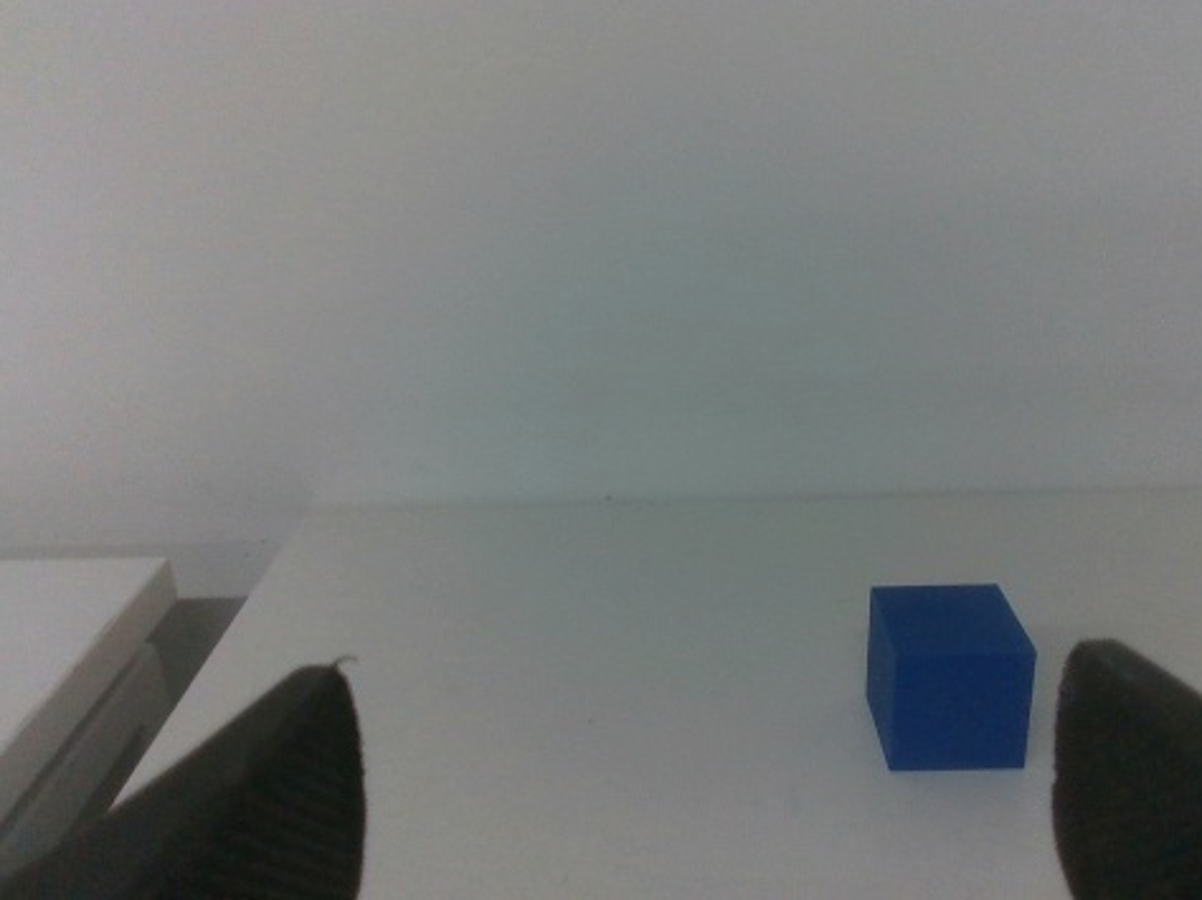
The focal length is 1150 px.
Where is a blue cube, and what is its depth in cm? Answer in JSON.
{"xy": [949, 642], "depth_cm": 41.8}
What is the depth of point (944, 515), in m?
0.629
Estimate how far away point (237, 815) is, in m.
0.091
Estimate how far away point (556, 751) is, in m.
0.447
